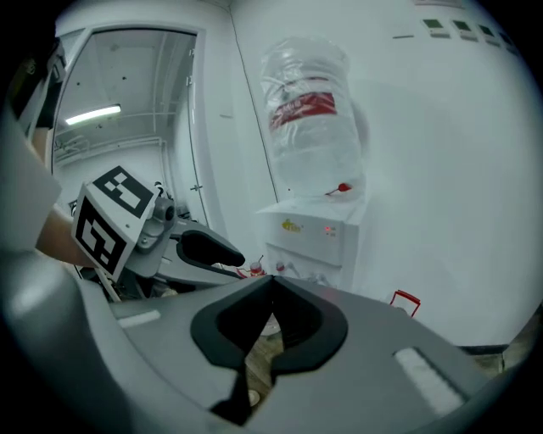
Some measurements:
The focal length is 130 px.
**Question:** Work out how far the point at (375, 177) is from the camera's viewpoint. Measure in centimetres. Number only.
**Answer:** 35.1

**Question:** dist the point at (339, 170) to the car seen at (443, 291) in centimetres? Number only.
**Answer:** not visible

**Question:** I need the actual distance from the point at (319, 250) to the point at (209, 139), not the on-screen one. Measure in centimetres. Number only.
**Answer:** 83.3

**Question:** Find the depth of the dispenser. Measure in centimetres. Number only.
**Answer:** 26.2

